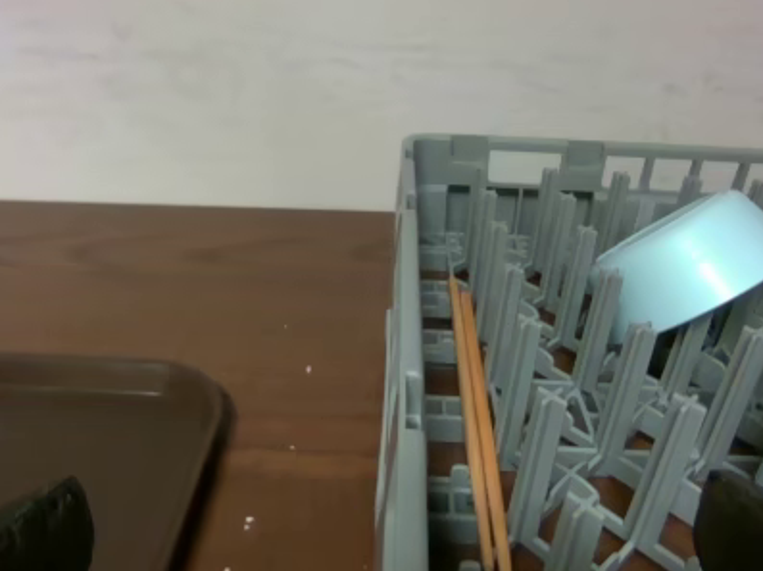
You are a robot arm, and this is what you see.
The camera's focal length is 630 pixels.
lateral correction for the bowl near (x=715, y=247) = right
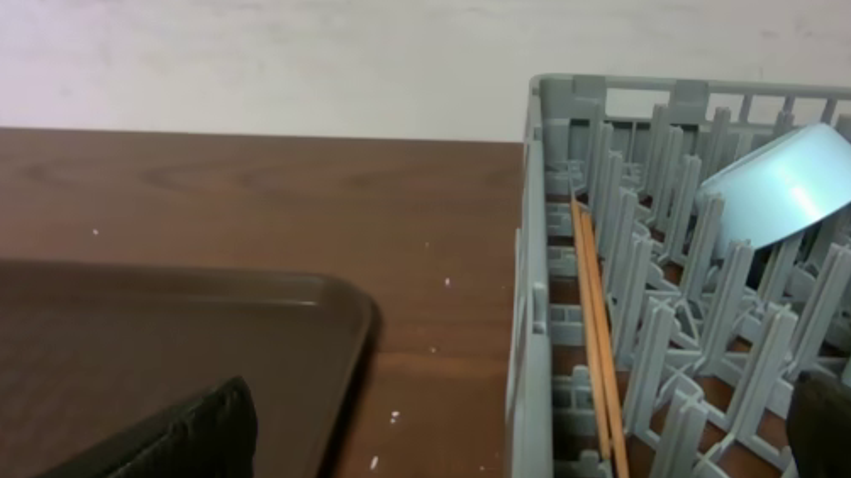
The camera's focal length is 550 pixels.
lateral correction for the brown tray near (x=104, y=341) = left
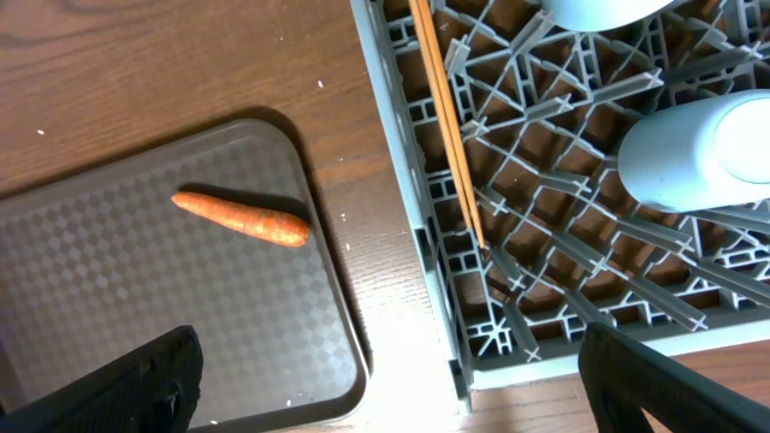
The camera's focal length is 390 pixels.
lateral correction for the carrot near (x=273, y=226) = left
